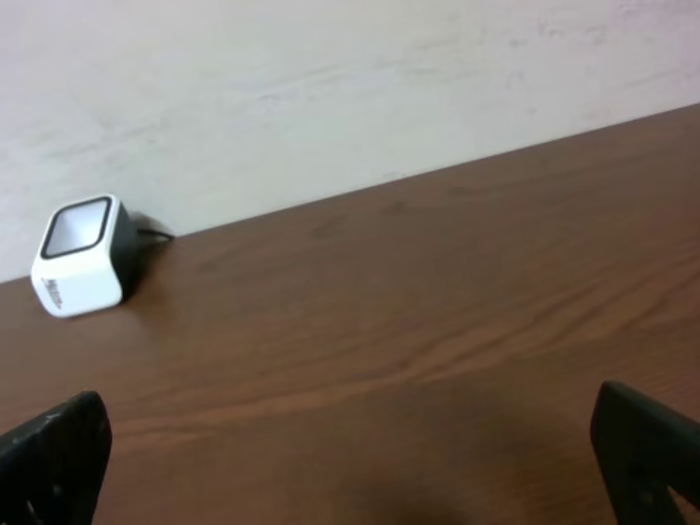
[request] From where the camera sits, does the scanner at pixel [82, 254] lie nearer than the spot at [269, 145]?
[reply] Yes
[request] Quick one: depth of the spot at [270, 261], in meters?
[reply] It's about 0.499 m away.
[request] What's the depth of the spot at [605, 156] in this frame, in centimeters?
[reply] The depth is 53.0 cm.
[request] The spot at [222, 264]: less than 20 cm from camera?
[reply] No
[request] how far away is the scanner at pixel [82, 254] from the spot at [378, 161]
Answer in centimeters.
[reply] Looks like 34.4 cm.
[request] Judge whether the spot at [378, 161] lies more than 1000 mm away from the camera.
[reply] No
